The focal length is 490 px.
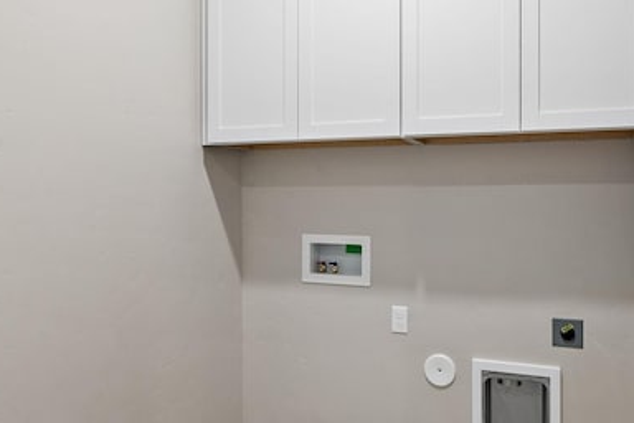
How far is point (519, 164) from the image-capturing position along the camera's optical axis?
1872 millimetres

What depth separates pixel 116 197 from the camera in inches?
67.8

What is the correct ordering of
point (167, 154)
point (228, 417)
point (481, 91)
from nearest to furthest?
point (481, 91)
point (167, 154)
point (228, 417)

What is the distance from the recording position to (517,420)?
198 cm

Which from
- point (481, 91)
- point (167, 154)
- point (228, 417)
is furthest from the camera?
point (228, 417)

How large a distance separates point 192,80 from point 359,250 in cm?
99

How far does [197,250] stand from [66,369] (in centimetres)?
65

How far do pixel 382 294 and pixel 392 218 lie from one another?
33 cm

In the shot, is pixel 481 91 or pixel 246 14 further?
pixel 246 14

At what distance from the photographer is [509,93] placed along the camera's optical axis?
1.59 m

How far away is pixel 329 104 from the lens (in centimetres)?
187

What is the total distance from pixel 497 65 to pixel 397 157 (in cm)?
60

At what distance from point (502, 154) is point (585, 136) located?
310 millimetres

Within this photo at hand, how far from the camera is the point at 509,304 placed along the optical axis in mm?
1909

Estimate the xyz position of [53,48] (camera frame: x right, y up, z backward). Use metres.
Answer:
(-0.74, 0.47, -1.49)

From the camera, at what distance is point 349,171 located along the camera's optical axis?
2.17 meters

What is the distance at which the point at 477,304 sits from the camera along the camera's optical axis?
196cm

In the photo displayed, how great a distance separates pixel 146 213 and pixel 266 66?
0.72 m

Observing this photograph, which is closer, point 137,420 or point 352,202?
point 137,420

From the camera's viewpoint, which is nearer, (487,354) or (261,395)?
(487,354)

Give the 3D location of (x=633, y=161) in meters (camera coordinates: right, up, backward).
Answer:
(1.17, 0.19, -1.70)

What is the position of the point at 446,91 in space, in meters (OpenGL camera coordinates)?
(0.46, 0.42, -1.68)

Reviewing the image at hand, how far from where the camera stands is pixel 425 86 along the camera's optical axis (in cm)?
171
